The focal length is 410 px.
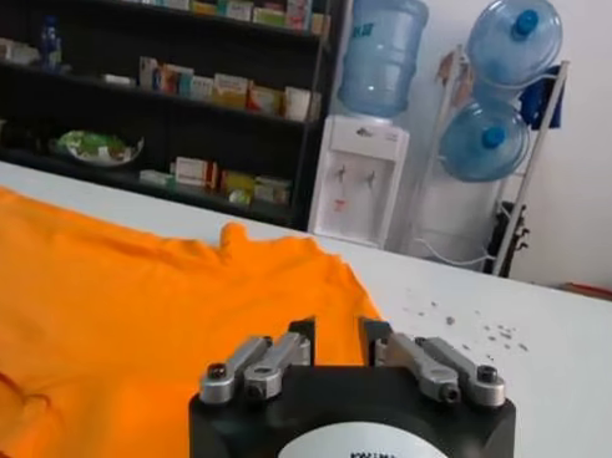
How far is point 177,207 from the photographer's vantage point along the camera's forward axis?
58.7cm

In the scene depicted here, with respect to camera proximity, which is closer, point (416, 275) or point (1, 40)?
point (416, 275)

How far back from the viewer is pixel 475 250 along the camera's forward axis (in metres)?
1.835

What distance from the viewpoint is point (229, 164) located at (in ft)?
6.249

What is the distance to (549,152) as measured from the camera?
1.661 meters

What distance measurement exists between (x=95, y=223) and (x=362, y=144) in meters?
1.075

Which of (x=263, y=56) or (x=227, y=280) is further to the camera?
(x=263, y=56)

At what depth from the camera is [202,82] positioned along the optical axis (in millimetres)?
1741

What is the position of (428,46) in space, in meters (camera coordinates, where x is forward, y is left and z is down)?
(1.622, -0.492, -0.734)

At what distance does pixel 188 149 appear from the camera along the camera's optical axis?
1927 millimetres

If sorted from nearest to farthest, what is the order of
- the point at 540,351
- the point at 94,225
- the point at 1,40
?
the point at 540,351 < the point at 94,225 < the point at 1,40

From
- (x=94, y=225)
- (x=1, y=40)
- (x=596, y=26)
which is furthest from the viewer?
(x=1, y=40)

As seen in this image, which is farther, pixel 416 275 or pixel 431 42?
pixel 431 42

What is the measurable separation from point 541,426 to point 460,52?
1.314 m

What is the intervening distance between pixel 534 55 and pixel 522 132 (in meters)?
0.234

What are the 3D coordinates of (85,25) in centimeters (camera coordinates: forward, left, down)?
(186.6, 99.7, -92.1)

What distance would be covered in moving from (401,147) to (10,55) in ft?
5.882

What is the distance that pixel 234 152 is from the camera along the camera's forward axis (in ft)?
6.175

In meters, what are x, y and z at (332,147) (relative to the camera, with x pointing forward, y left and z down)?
(1.432, -0.093, -0.286)

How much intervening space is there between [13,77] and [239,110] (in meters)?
1.245

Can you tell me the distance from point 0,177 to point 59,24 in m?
1.711

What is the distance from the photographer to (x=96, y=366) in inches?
10.82

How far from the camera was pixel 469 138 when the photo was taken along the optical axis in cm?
132.5
